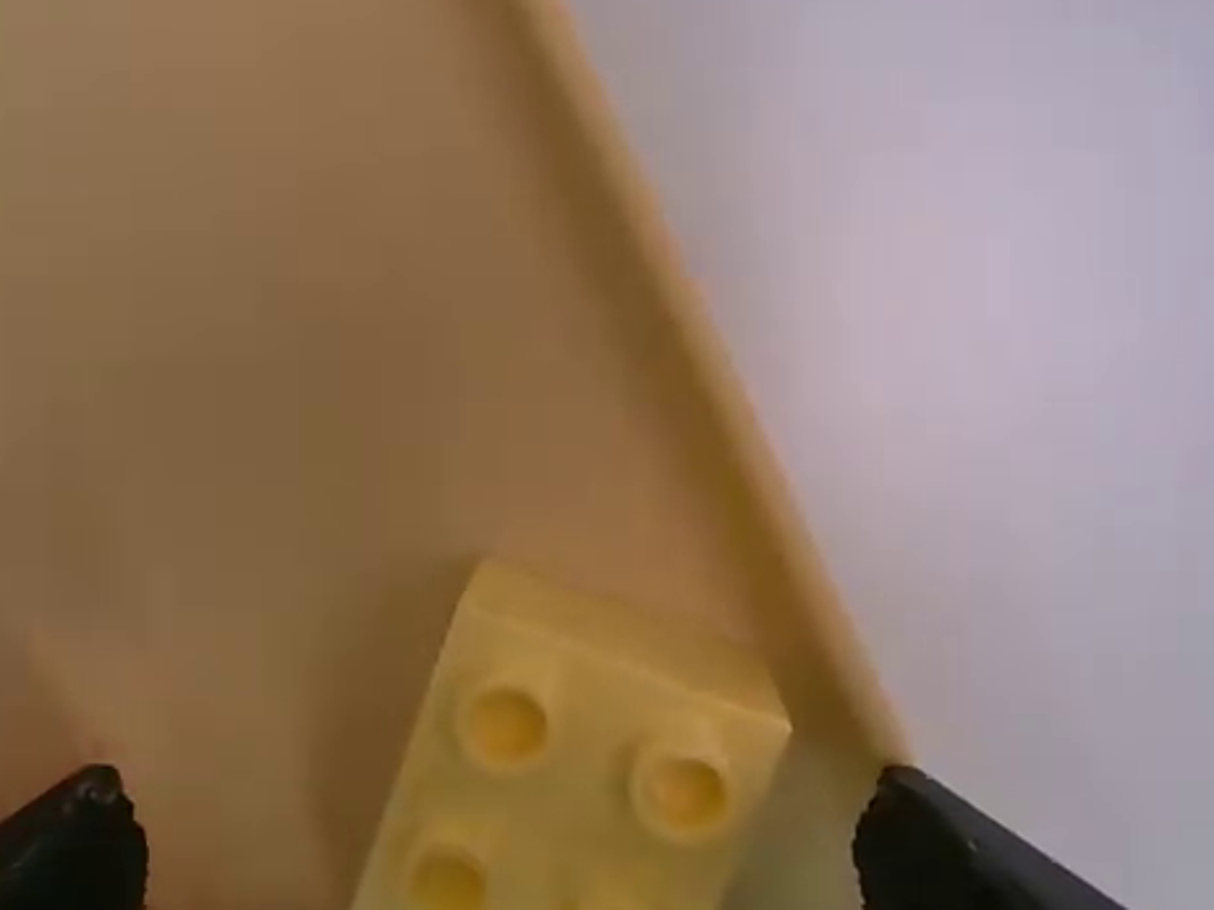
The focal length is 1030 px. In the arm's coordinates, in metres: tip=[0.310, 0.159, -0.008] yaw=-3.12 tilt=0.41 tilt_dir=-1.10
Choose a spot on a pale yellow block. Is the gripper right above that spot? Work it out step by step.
Pale yellow block: pixel (558, 838)
Going straight down, the gripper lands at: (493, 824)
Offset right in the picture ≈ 0.007 m
Offset up in the picture ≈ 0.000 m
Picture right, in the arm's axes = (cos(yaw), sin(yaw)) = (cos(-3.12), sin(-3.12)) = (-1.000, -0.022)
Picture up, in the arm's axes = (-sin(yaw), cos(yaw)) = (0.022, -1.000)
Move = offset right × picture right + offset up × picture up = 0.007 × (-1.000, -0.022) + 0.000 × (0.022, -1.000) = (-0.007, 0.000) m
New position = tip + move = (0.310, 0.159) + (-0.007, 0.000) = (0.303, 0.159) m
Length of the move = √((-0.007)² + 0.000²) = 0.007 m
Lined up (within 0.02 m)? 0.007 < 0.02, so yes
